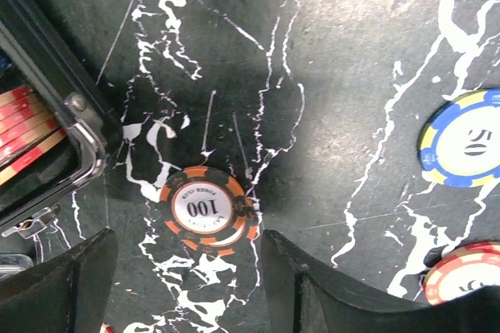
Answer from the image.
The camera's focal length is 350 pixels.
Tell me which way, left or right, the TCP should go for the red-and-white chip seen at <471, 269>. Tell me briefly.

Easy: right.

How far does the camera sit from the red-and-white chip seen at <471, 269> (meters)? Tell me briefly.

Roughly 0.158 m from the viewpoint.

